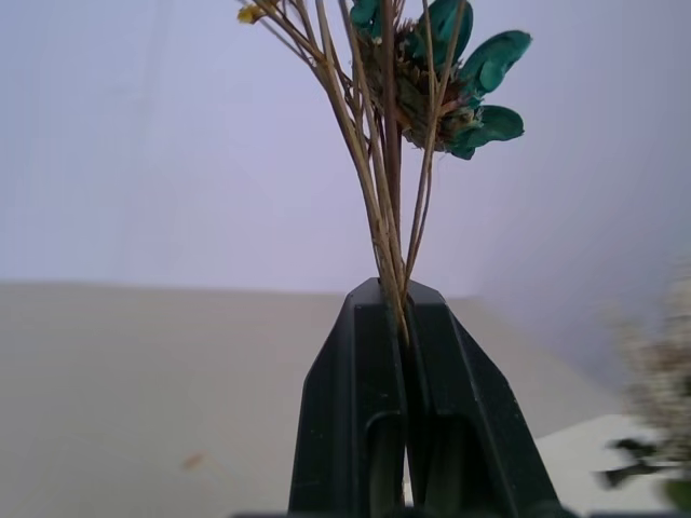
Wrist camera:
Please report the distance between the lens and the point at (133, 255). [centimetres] 58.1 cm.
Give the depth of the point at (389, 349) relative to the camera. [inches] 2.7 in.
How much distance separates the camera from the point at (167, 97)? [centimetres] 50.6 cm.
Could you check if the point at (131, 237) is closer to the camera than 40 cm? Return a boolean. False
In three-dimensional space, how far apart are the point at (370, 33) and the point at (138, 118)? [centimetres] 49.6 cm.
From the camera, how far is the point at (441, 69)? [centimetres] 9.5 cm.
